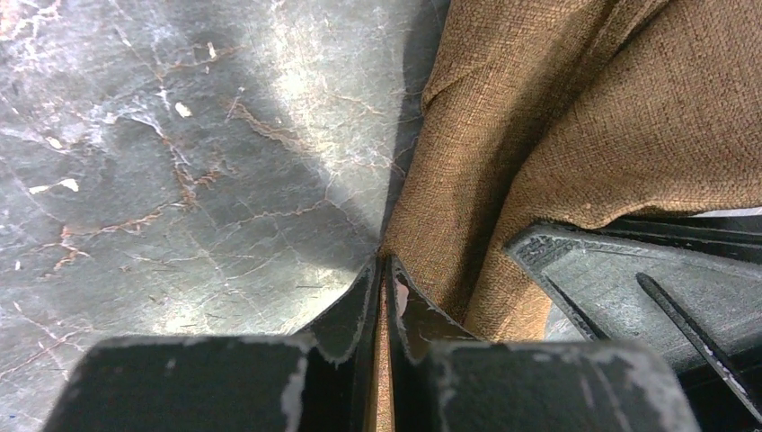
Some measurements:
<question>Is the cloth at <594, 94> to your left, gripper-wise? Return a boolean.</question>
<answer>false</answer>
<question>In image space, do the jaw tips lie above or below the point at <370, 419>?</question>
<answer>above</answer>
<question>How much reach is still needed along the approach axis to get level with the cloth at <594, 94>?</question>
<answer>19 mm</answer>
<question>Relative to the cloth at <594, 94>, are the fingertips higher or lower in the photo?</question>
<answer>lower</answer>
